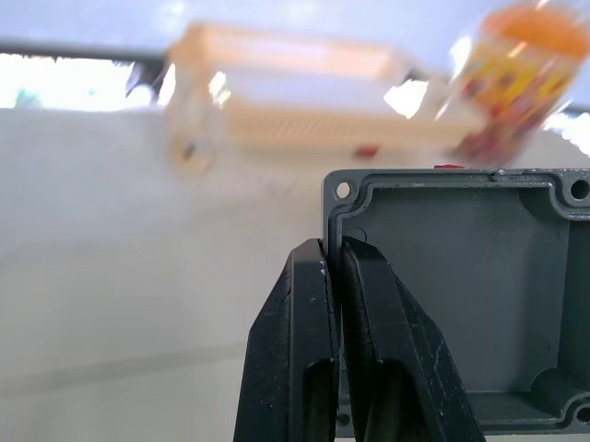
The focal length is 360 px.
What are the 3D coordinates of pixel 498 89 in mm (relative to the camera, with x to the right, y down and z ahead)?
(274, -177, 487)

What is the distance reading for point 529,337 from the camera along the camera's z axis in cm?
10.8

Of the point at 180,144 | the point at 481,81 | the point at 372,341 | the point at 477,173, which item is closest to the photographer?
the point at 372,341

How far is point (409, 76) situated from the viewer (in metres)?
0.557

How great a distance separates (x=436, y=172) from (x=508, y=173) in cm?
1.9

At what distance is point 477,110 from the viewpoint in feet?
1.673

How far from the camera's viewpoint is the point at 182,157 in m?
0.424

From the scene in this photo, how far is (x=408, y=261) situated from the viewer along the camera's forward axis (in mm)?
105

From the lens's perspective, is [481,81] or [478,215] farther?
[481,81]

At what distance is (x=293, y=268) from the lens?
76mm

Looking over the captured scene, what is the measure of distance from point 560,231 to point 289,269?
0.279 feet

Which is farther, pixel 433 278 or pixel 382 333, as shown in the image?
pixel 433 278

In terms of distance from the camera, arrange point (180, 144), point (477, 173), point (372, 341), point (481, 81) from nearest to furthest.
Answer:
point (372, 341) → point (477, 173) → point (180, 144) → point (481, 81)

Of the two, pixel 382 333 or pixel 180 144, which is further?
pixel 180 144

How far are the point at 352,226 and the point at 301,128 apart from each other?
315 mm

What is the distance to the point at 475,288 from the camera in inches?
4.22

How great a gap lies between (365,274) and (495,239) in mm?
56

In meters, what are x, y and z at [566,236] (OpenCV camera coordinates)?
(0.081, 0.005, 0.107)

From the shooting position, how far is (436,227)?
105 millimetres

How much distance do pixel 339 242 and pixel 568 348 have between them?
0.078 meters

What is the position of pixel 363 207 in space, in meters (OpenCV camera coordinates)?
(0.017, -0.003, 0.091)

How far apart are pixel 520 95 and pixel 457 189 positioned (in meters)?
0.488

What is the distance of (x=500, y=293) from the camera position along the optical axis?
0.108 m
